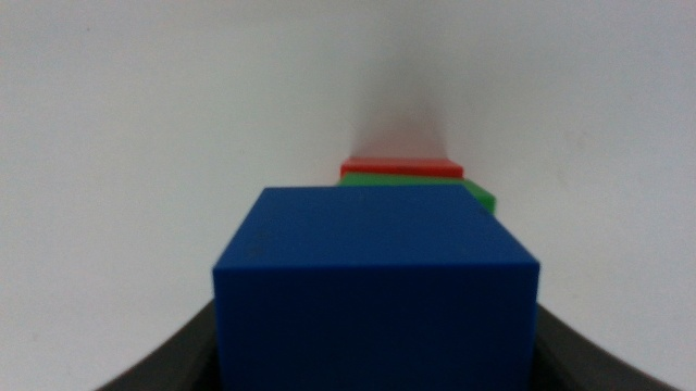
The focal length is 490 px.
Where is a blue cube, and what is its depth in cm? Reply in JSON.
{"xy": [374, 285], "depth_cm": 8.5}
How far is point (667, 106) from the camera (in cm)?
23.3
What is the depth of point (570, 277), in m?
0.241
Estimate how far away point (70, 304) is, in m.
0.248
